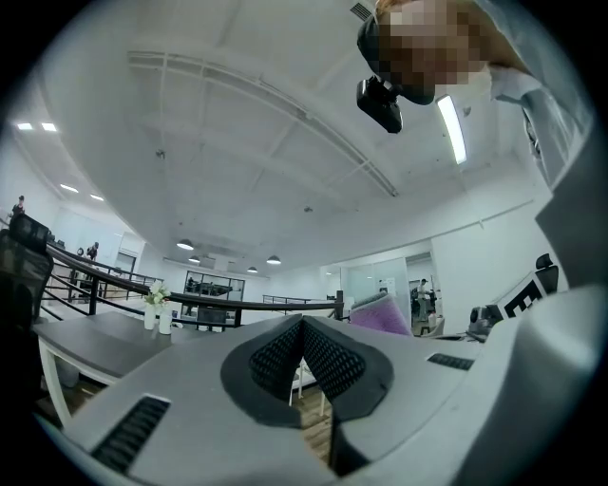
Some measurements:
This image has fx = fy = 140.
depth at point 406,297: 3.94 m.
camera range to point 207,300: 1.07 m.
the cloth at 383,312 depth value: 0.14 m.
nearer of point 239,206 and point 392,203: Point 392,203.
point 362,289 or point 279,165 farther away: Point 362,289.
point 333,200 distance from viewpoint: 3.58 m.
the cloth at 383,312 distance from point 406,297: 5.25 m.
